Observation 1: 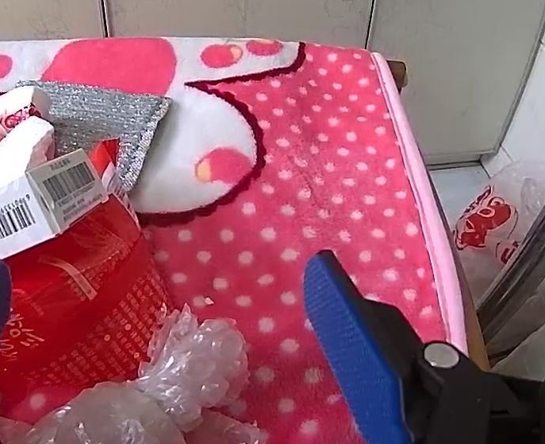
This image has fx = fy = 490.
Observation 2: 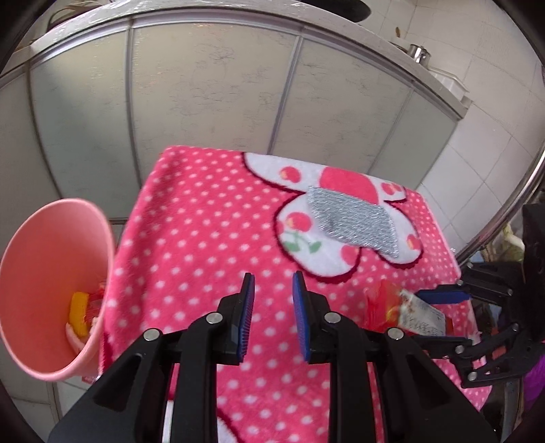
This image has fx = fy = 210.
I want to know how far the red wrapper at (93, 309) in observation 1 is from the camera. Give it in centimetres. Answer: The z-distance from the camera to the red wrapper at (93, 309) in observation 1 is 17.0 cm.
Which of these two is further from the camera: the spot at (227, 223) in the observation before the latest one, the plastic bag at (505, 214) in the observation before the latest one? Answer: Between the spot at (227, 223) in the observation before the latest one and the plastic bag at (505, 214) in the observation before the latest one, the one lying at greater depth is the plastic bag at (505, 214) in the observation before the latest one.
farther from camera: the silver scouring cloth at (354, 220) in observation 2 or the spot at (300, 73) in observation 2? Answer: Looking at the silver scouring cloth at (354, 220) in observation 2 and the spot at (300, 73) in observation 2, the one further back is the spot at (300, 73) in observation 2.
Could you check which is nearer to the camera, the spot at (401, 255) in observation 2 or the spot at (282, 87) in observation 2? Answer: Of the spot at (282, 87) in observation 2 and the spot at (401, 255) in observation 2, the one nearer the lens is the spot at (401, 255) in observation 2.
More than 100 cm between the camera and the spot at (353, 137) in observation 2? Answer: No.
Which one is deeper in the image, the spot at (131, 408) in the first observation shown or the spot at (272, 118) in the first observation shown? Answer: Given the spot at (272, 118) in the first observation shown and the spot at (131, 408) in the first observation shown, the farther one from the lens is the spot at (272, 118) in the first observation shown.
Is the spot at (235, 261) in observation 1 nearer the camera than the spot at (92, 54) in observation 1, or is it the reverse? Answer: From the camera's viewpoint, the closer of the spot at (235, 261) in observation 1 and the spot at (92, 54) in observation 1 is the spot at (235, 261) in observation 1.
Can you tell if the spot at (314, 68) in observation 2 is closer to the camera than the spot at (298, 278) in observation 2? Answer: No.
